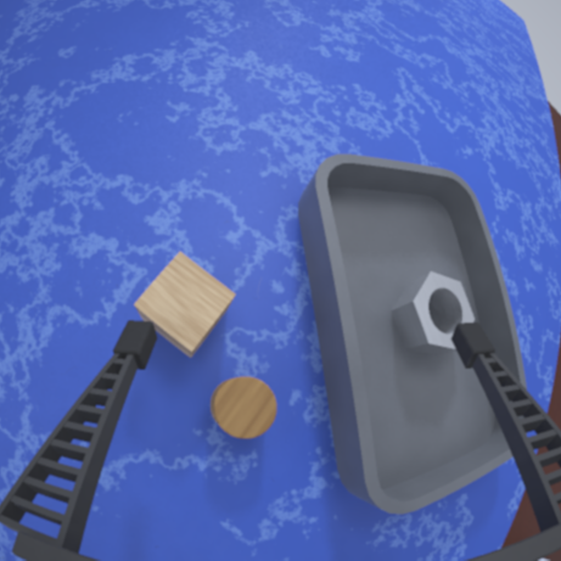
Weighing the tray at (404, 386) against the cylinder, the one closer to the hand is the cylinder.
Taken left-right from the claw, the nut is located 5.7 centimeters right.
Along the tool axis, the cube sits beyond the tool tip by 1.9 centimeters.
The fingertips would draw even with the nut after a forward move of 4.2 centimeters.
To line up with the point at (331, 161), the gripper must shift right.
